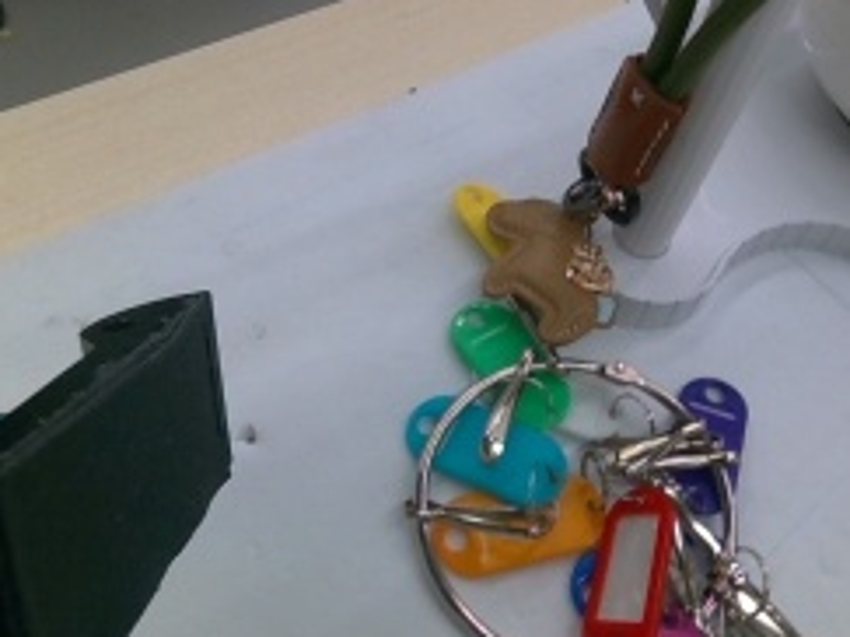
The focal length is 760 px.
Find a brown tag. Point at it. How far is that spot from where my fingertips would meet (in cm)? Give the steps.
Where the fingertips would meet: at (580, 326), depth ≈ 11.2 cm
Brown tag: at (638, 120), depth ≈ 20.0 cm
Ahead = object depth - fingertip depth = 20.0 - 11.2 = 8.8 cm
Right of the fingertips ≈ 2.4 cm
Down from the fingertips ≈ -4.9 cm
Distance = sqrt(ahead^2 + right^2 + down^2) = sqrt(8.8^2 + 2.4^2 + (-4.9)^2) = 10.4 cm
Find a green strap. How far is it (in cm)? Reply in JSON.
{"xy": [676, 64], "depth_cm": 18.6}
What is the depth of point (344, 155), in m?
0.271
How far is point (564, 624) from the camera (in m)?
0.195
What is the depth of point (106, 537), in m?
0.068
